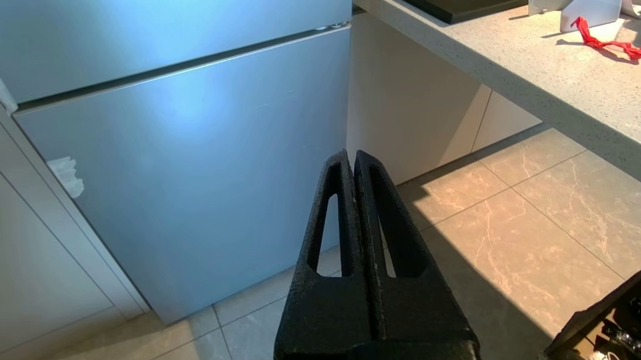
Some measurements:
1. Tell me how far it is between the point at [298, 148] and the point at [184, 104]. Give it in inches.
12.1 inches
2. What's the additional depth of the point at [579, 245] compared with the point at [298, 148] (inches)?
15.6 inches
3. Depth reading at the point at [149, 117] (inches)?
27.8 inches
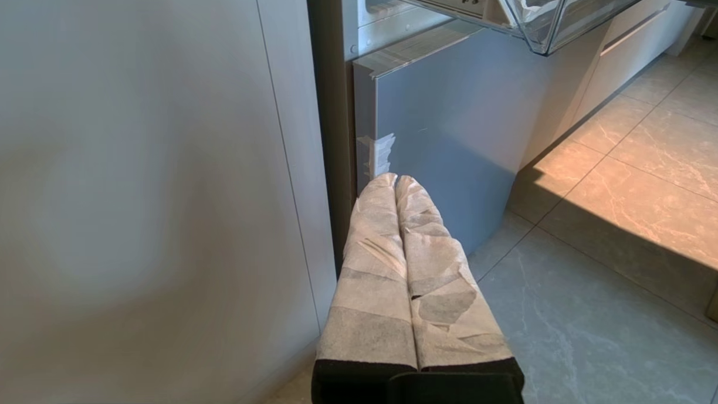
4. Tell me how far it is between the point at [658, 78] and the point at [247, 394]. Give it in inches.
99.0 inches
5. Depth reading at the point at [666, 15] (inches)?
74.3 inches
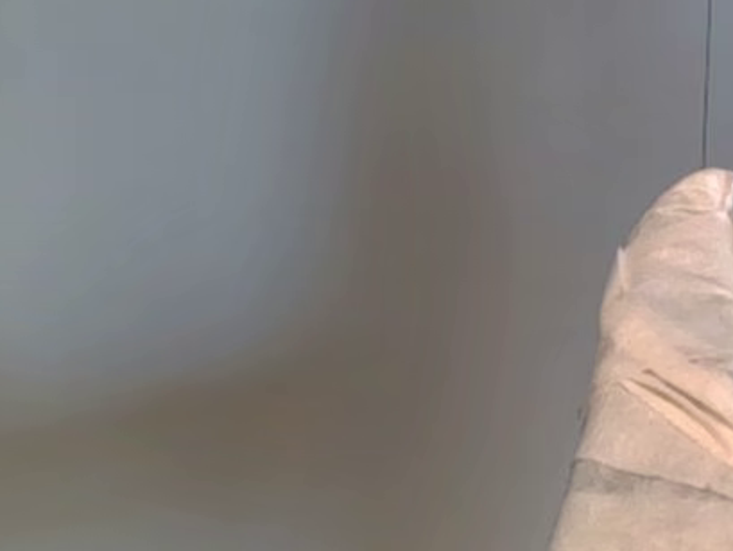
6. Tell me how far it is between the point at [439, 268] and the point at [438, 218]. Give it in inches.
1.4 inches
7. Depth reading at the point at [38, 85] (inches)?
20.2 inches
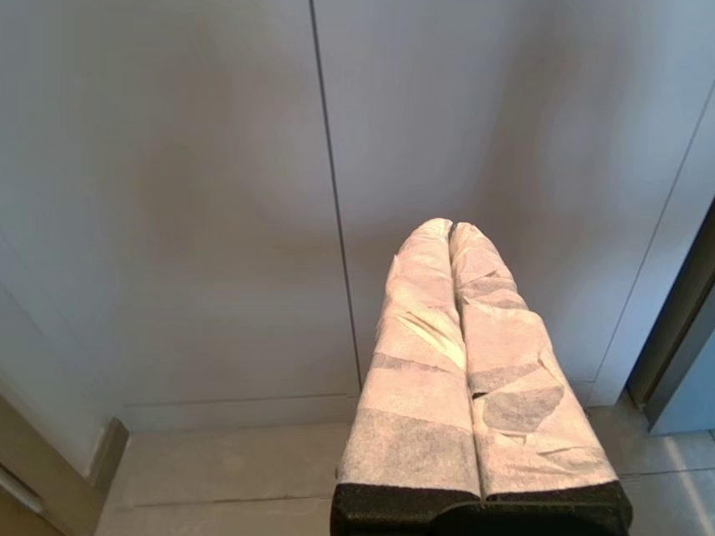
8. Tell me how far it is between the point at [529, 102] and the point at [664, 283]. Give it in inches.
17.5 inches
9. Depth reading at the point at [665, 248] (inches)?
32.3 inches
